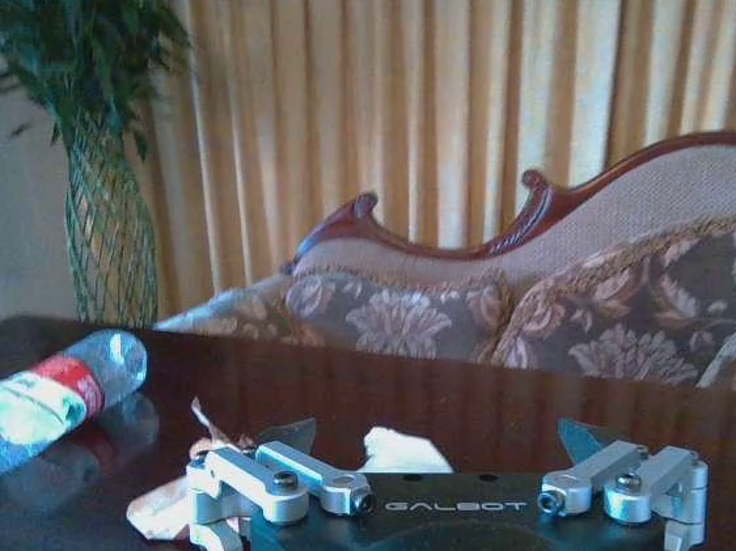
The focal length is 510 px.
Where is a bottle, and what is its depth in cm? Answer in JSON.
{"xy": [59, 393], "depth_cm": 40.3}
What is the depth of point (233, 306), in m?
1.543
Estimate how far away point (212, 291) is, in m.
2.657
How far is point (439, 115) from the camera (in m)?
2.126
